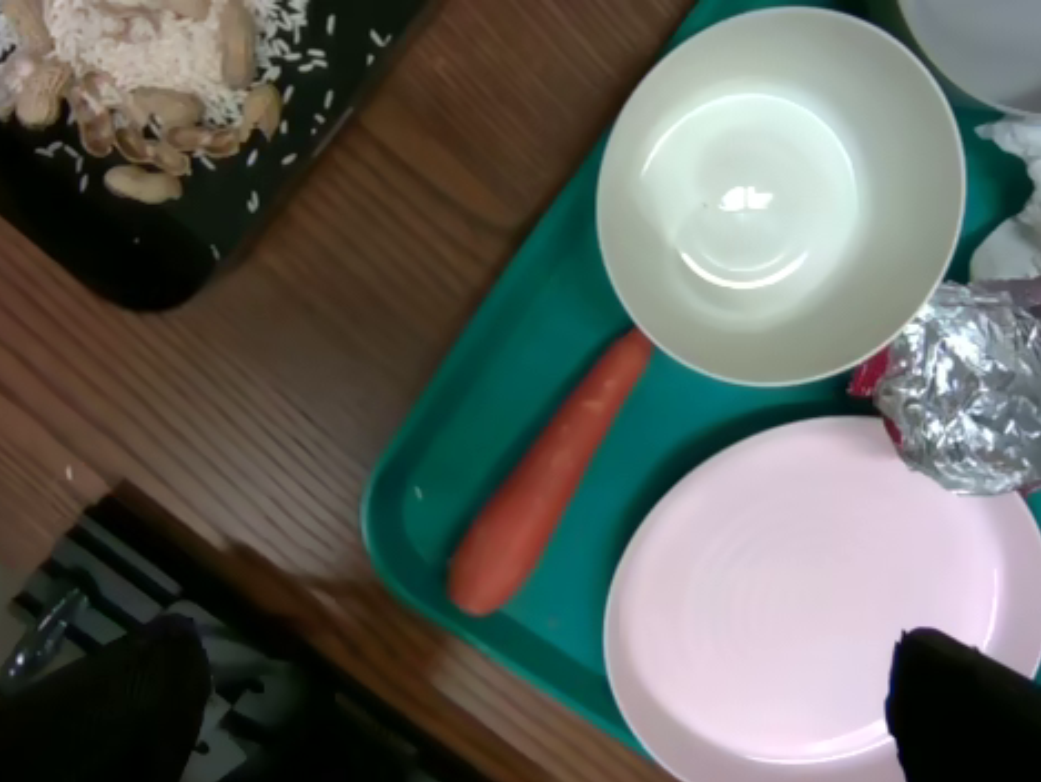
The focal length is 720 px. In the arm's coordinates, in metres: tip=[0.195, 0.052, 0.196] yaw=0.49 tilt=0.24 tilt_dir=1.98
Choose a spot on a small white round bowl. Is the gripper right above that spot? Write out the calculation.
Small white round bowl: at (782, 196)
Where the gripper would land: (539, 375)
Gap right in the picture ≈ 0.093 m
Gap up in the picture ≈ 0.070 m
Picture right, in the arm's axes = (cos(yaw), sin(yaw)) = (cos(0.49), sin(0.49)) = (0.882, 0.471)
Picture up, in the arm's axes = (-sin(yaw), cos(yaw)) = (-0.471, 0.882)
Move = gap right · picture right + gap up · picture up = 0.093 · (0.882, 0.471) + 0.070 · (-0.471, 0.882) = (0.049, 0.106) m
Goal = tip + move = (0.195, 0.052) + (0.049, 0.106) = (0.244, 0.158) m
Distance to move = √(0.049² + 0.106²) = 0.117 m
Lined up (within 0.02 m)? 0.117 ≥ 0.02, so no
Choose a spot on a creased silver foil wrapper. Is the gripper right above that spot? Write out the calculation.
Creased silver foil wrapper: at (999, 432)
Where the gripper would land: (539, 375)
Gap right in the picture ≈ 0.163 m
Gap up in the picture ≈ -0.011 m
Picture right, in the arm's axes = (cos(yaw), sin(yaw)) = (cos(0.49), sin(0.49)) = (0.882, 0.471)
Picture up, in the arm's axes = (-sin(yaw), cos(yaw)) = (-0.471, 0.882)
Move = gap right · picture right + gap up · picture up = 0.163 · (0.882, 0.471) + (-0.011) · (-0.471, 0.882) = (0.149, 0.067) m
Goal = tip + move = (0.195, 0.052) + (0.149, 0.067) = (0.344, 0.119) m
Distance to move = √(0.149² + 0.067²) = 0.163 m
Lined up (within 0.02 m)? 0.163 ≥ 0.02, so no
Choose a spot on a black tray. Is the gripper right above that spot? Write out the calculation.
Black tray: at (145, 254)
Where the gripper would land: (539, 375)
Gap right in the picture ≈ -0.154 m
Gap up in the picture ≈ 0.047 m
Picture right, in the arm's axes = (cos(yaw), sin(yaw)) = (cos(0.49), sin(0.49)) = (0.882, 0.471)
Picture up, in the arm's axes = (-sin(yaw), cos(yaw)) = (-0.471, 0.882)
Move = gap right · picture right + gap up · picture up = -0.154 · (0.882, 0.471) + 0.047 · (-0.471, 0.882) = (-0.158, -0.031) m
Goal = tip + move = (0.195, 0.052) + (-0.158, -0.031) = (0.037, 0.021) m
Distance to move = √((-0.158)² + (-0.031)²) = 0.161 m
Lined up (within 0.02 m)? 0.161 ≥ 0.02, so no
